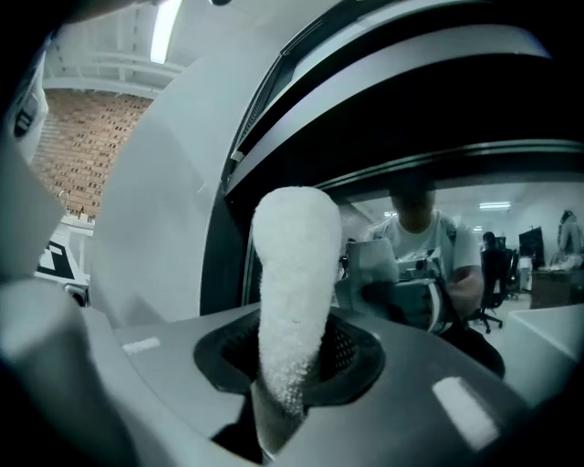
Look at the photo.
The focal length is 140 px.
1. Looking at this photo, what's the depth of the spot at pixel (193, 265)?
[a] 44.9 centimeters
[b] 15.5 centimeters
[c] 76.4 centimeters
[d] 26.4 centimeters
d
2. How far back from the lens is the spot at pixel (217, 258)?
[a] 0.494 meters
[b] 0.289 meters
b
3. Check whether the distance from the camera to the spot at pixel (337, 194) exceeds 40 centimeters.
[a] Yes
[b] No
b
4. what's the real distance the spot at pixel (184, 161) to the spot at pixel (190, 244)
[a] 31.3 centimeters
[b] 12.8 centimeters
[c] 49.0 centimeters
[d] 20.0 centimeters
d
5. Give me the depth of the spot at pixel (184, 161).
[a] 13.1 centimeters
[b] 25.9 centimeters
b
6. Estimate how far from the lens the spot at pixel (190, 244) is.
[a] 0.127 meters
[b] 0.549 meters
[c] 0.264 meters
c
